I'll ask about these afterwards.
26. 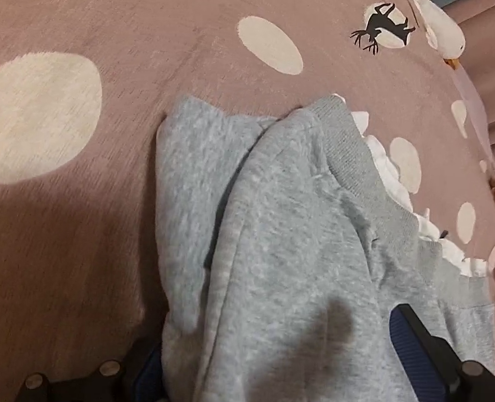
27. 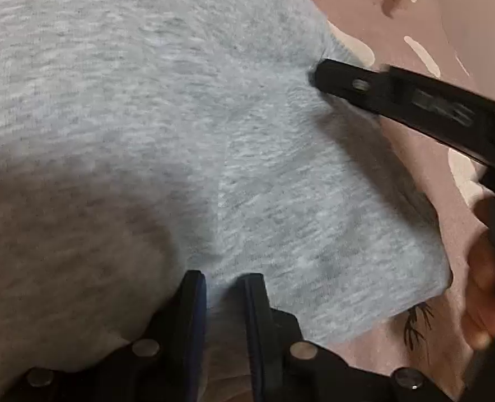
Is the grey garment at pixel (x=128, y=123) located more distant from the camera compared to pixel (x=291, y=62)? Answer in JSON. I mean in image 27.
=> {"estimate": false}
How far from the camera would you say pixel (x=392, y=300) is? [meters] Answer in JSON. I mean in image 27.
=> {"estimate_m": 0.138}
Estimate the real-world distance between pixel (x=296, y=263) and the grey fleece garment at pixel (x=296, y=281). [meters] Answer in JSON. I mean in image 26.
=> {"estimate_m": 0.009}
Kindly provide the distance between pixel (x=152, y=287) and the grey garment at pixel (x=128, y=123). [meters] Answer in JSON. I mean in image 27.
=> {"estimate_m": 0.050}
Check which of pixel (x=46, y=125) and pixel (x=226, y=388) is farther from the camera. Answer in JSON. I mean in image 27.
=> {"estimate": "pixel (x=226, y=388)"}
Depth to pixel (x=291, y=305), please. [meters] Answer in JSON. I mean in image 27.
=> {"estimate_m": 0.122}
